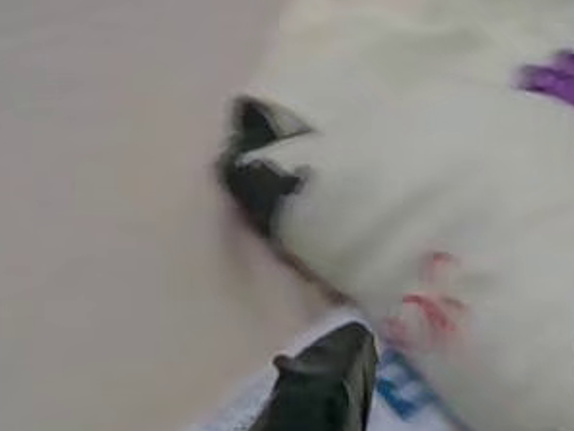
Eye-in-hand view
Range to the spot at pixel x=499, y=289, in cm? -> 31 centimetres
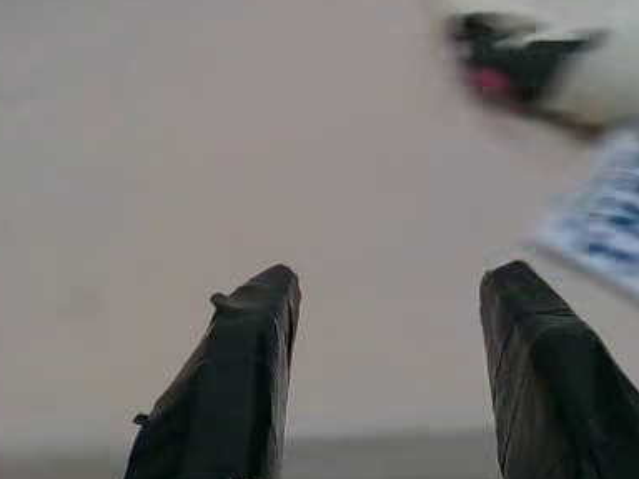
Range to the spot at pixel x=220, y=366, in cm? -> 7 centimetres
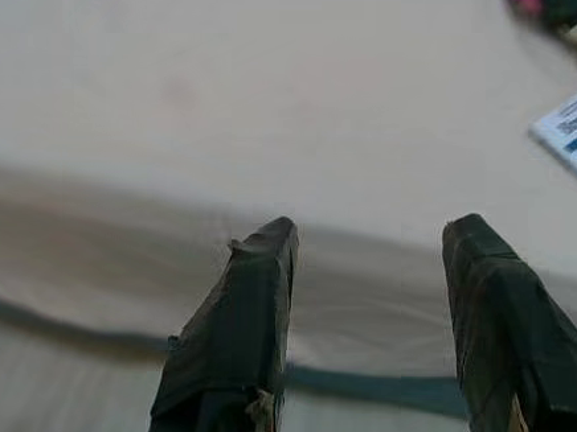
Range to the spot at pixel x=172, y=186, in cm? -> 45 centimetres
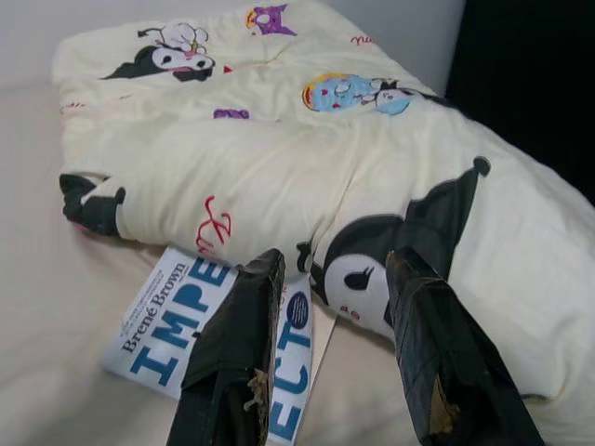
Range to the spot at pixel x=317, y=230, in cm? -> 31 centimetres
